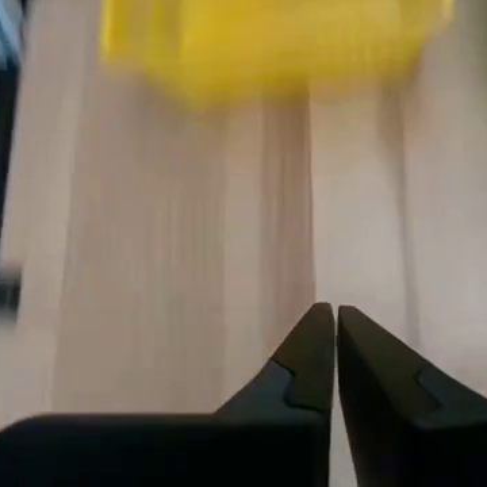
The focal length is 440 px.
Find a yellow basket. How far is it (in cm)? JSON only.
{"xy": [267, 39], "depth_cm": 19.1}
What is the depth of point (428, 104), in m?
0.217
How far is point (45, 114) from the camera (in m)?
0.263
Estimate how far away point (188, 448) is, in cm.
3.5
